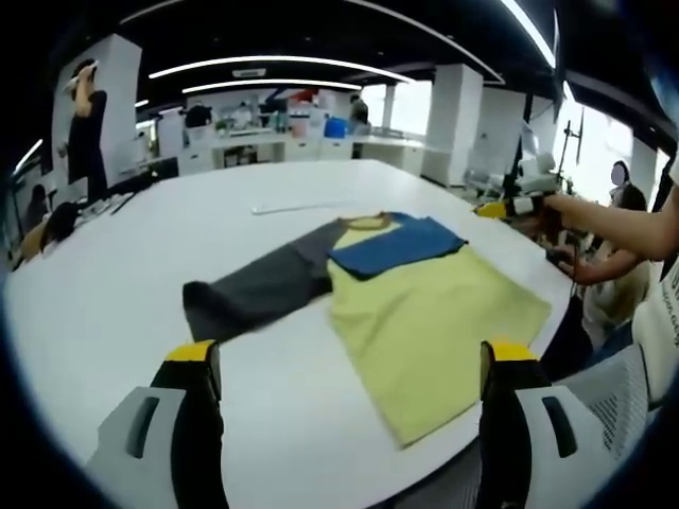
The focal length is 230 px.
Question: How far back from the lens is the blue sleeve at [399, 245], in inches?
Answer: 16.6 inches

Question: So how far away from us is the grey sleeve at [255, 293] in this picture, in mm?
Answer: 284 millimeters

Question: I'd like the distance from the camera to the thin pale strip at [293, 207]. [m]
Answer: 0.552 meters

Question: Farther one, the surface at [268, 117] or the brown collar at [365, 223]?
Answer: the surface at [268, 117]

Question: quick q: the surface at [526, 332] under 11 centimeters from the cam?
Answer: no

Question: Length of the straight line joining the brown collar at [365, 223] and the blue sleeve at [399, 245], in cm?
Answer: 10.4 centimeters

